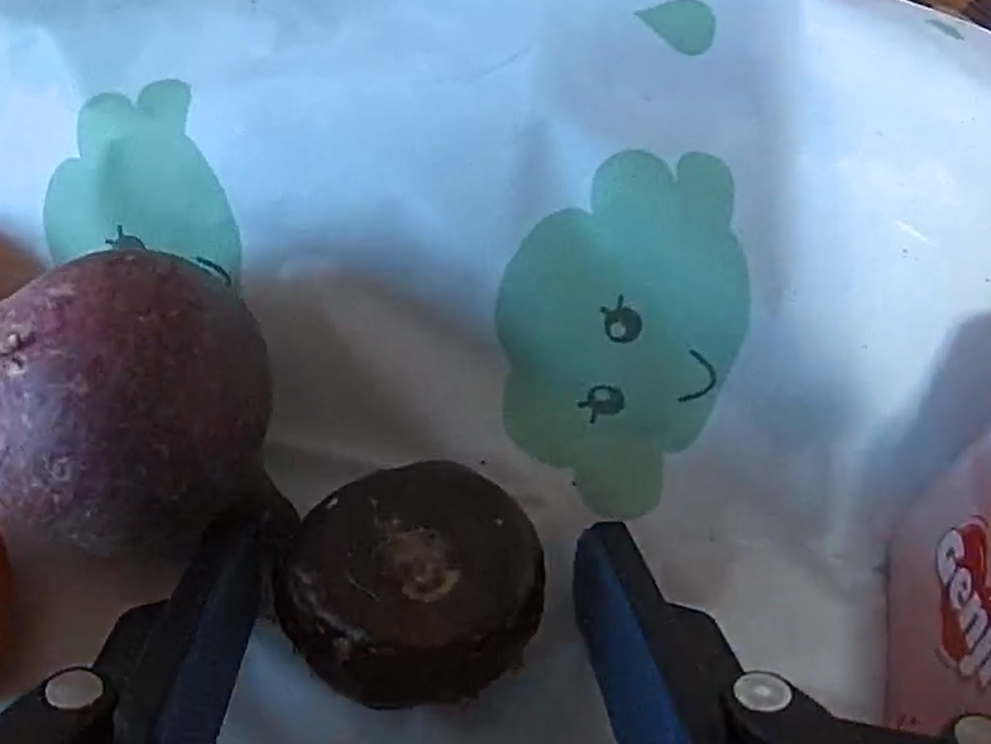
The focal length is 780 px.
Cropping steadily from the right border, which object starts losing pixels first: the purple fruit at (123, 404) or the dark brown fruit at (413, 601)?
the dark brown fruit
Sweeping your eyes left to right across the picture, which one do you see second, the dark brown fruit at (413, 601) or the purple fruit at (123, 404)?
the dark brown fruit
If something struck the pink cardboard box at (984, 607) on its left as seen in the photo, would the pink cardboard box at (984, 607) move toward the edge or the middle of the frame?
the edge
